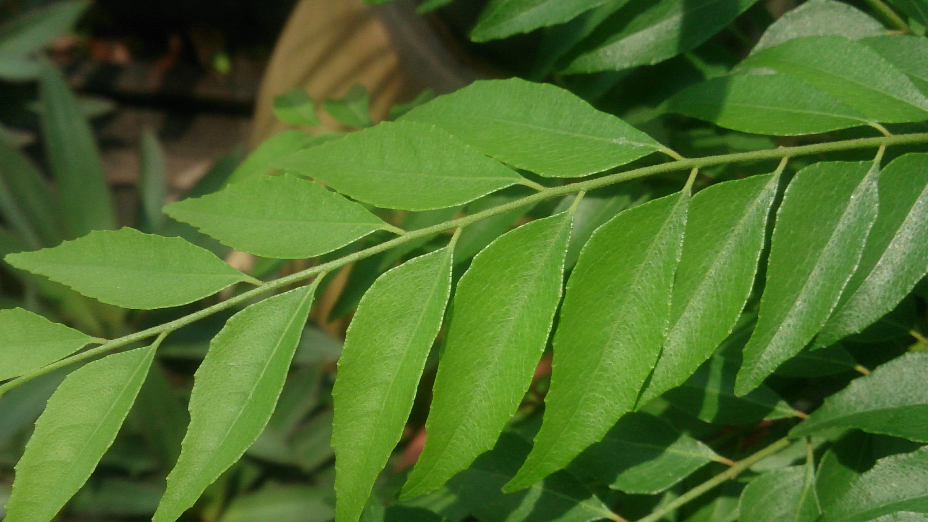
Q: How much length does the green leaflet seen at (x=603, y=336) have? Use m. Number only.
A: 0.044
Q: Jaw opening for the green leaflet seen at (x=603, y=336)? Use m. Number only.
A: 0.014
